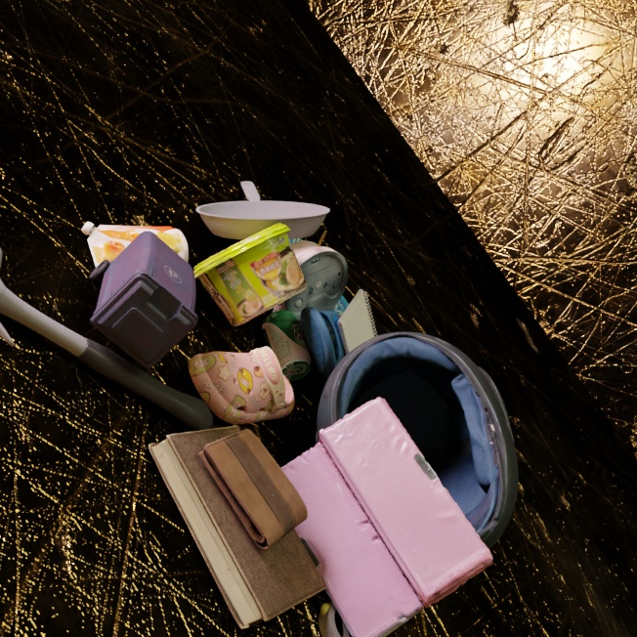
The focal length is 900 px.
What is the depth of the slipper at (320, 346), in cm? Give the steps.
Edges: (312, 306), (326, 377)
Actual span across the view ≈ 10.4 cm
Apparent span = √((326 - 312)² + (377 - 306)²) = 72 px
Distance from the camera = focal length × actual span / apparent span = 900 × 10.4 / 72 = 130.0 cm
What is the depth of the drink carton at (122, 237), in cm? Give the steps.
Edges: (88, 243), (188, 243)
Actual span across the view ≈ 12.2 cm
Apparent span = 188 - 88 = 100 px
Distance from the camera = focal length × actual span / apparent span = 900 × 12.2 / 100 = 109.8 cm
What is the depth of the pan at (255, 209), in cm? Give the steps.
Edges: (196, 211), (329, 209)
Actual span across the view ≈ 21.2 cm
Apparent span = √((329 - 196)² + (211 - 209)²) = 133 px
Distance from the camera = focal length × actual span / apparent span = 900 × 21.2 / 133 = 143.5 cm
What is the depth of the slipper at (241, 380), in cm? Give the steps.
Edges: (194, 385), (291, 386)
Actual span across the view ≈ 12.1 cm
Apparent span = √((291 - 194)² + (386 - 385)²) = 97 px
Distance from the camera = focal length × actual span / apparent span = 900 × 12.1 / 97 = 112.3 cm
